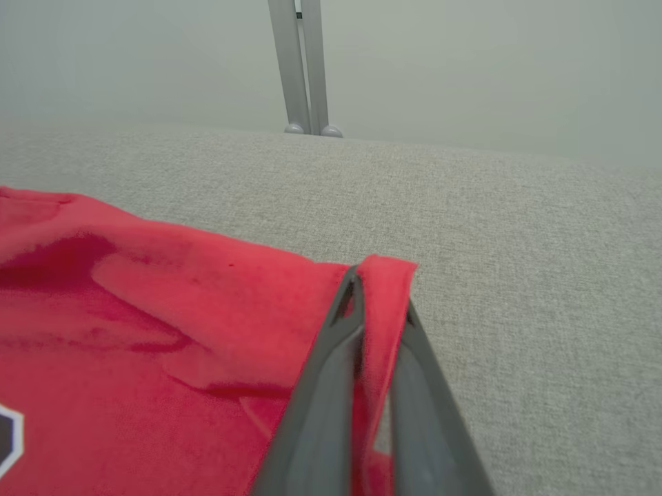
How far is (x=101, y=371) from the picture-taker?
5.51 inches

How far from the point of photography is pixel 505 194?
9.12 inches

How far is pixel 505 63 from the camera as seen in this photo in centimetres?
47.1

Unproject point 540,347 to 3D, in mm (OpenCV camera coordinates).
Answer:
(93, 44, 144)

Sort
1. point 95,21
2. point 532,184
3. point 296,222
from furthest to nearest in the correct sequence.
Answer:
point 95,21 > point 532,184 > point 296,222

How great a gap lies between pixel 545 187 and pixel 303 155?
18.8cm

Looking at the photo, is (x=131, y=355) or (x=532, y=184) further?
(x=532, y=184)

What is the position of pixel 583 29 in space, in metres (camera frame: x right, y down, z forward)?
(0.335, -0.292, 0.416)

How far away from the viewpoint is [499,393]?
0.131m

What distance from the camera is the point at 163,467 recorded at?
0.115 m

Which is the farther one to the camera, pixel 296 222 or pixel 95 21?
pixel 95 21

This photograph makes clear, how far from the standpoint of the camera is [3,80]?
0.740 meters

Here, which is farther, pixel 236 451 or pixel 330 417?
pixel 236 451

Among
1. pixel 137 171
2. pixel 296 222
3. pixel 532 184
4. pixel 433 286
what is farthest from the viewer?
pixel 137 171

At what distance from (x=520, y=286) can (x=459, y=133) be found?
0.463 metres

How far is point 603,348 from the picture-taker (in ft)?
0.462

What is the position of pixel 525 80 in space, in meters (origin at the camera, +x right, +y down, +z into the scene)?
(0.288, -0.248, 0.477)

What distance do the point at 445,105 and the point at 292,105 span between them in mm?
264

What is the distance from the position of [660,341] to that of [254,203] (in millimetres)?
232

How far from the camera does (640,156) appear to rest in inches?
19.62

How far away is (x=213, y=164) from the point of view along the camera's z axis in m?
0.274

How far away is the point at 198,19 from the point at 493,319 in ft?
2.070

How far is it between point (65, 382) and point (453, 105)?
0.570 metres
